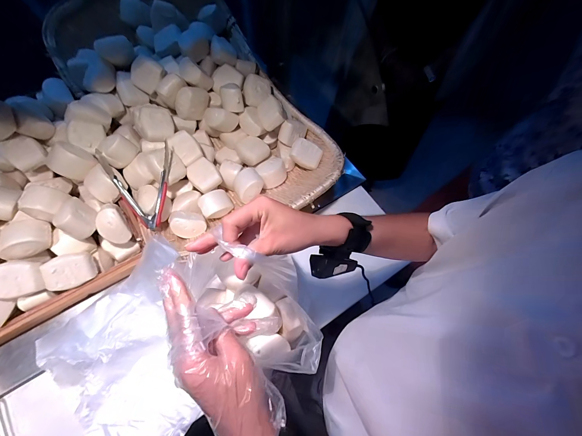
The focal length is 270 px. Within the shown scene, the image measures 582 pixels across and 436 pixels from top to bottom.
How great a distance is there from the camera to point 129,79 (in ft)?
2.23

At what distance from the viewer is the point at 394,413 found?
11.81 inches

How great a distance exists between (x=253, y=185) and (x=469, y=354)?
1.856ft

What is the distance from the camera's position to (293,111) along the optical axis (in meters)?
0.78

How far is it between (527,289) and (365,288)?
1.452ft

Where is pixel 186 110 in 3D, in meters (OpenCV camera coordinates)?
(-0.278, -0.283, 0.706)

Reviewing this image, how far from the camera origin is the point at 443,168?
4.814 ft

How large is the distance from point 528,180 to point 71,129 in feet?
2.74

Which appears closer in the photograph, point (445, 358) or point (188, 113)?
point (445, 358)

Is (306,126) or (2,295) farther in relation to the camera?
(306,126)

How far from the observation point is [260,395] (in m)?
0.23

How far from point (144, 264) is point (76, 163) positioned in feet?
0.90

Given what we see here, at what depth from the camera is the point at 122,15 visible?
2.436ft

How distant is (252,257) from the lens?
277 mm

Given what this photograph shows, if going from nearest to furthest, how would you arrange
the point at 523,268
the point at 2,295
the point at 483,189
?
the point at 523,268 → the point at 2,295 → the point at 483,189

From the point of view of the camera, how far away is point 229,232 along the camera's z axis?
0.28 m

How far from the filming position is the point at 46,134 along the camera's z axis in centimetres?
61.7

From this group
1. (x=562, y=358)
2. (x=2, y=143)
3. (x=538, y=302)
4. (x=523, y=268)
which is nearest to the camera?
(x=562, y=358)

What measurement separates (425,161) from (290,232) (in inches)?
53.31

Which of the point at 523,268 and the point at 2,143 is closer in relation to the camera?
the point at 523,268

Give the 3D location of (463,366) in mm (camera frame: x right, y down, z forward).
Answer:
(148, 128, 229)

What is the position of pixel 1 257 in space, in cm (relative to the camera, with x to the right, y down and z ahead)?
(-57.1, 7.9, 52.6)

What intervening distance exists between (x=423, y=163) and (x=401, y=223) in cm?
120.7
